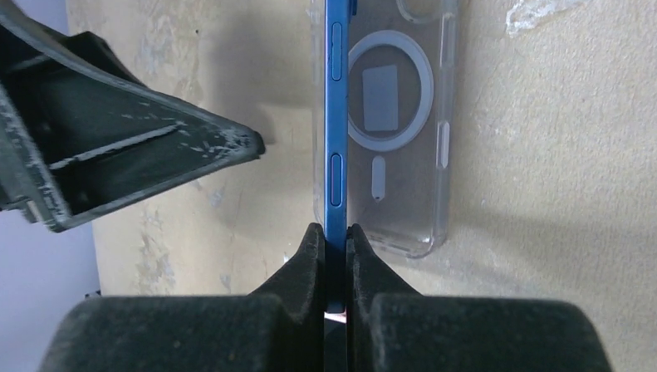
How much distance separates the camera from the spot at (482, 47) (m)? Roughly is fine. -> approx. 0.14 m
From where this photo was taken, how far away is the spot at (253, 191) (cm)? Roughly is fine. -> approx. 26 cm
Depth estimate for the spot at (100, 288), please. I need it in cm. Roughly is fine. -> approx. 55 cm
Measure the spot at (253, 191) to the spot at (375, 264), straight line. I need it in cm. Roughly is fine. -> approx. 17 cm
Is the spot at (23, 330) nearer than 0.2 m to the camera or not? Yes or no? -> no
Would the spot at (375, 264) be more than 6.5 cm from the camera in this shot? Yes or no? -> yes
